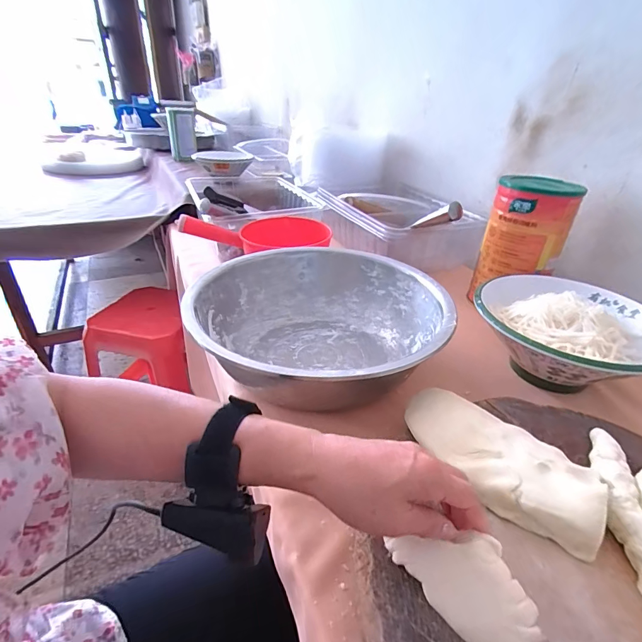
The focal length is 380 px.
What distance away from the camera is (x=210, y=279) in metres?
0.543

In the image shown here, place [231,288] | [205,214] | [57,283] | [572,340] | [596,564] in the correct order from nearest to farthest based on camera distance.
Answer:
[596,564] < [572,340] < [231,288] < [205,214] < [57,283]

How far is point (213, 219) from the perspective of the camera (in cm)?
76.1

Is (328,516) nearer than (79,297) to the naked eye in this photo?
Yes

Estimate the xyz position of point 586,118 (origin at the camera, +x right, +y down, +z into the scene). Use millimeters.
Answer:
(448, -343, 645)

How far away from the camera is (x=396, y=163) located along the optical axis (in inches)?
42.20

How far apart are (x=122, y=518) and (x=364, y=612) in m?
1.039

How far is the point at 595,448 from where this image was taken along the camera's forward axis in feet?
1.185

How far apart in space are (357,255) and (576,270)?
0.413 metres

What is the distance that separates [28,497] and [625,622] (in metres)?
0.380

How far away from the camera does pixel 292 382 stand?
40.7 cm

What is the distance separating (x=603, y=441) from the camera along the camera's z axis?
365mm

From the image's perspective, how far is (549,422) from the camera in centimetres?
41.2

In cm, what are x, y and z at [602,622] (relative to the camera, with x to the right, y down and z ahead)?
(18.7, 20.0, 25.4)

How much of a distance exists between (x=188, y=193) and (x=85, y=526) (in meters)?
0.962

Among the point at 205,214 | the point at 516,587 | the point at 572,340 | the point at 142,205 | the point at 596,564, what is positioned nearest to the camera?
the point at 516,587

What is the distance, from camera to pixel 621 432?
1.302 ft

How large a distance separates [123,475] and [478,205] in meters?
0.888

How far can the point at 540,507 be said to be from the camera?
294 mm

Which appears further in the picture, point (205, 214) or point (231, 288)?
point (205, 214)

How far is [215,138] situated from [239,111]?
0.296m

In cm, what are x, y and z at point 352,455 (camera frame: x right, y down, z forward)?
(2.1, 8.9, 25.2)

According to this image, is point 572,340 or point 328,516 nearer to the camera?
point 328,516
